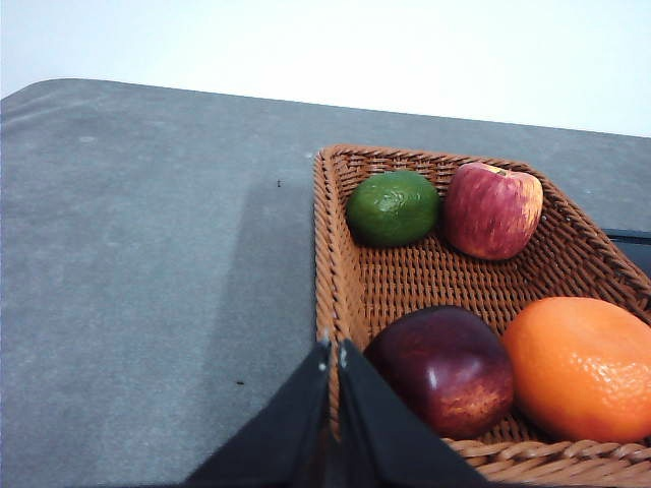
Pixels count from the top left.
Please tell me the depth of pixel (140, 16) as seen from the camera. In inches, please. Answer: 24.9 inches
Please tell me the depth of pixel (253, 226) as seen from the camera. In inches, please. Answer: 15.5 inches
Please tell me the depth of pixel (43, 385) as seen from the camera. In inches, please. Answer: 9.4 inches
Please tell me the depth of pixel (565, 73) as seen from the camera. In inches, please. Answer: 27.3 inches
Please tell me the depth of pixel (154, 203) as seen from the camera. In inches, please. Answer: 15.9 inches
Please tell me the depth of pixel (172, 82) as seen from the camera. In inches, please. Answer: 26.9 inches
